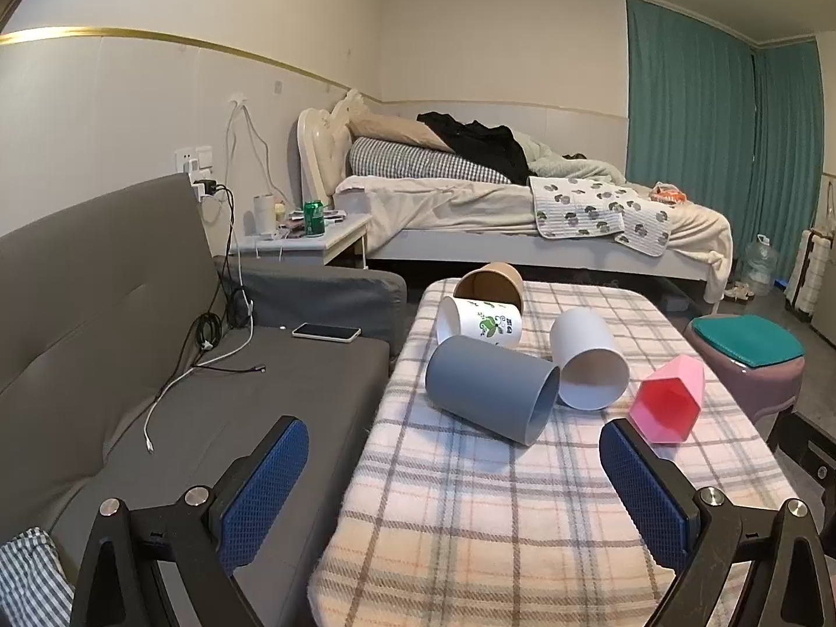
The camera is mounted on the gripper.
What's the minimum gripper opening that fits around the grey cup seen at (499, 389)? Report lengths in centimeters.
Answer: approx. 6.7cm
I'd like the distance from the camera to the grey cup seen at (499, 389). Report lengths in centimeters.
Answer: approx. 26.8cm
The teal cushion seen at (748, 339) and the brown paper cup seen at (499, 284): which of them is farther from the lens?
Answer: the teal cushion
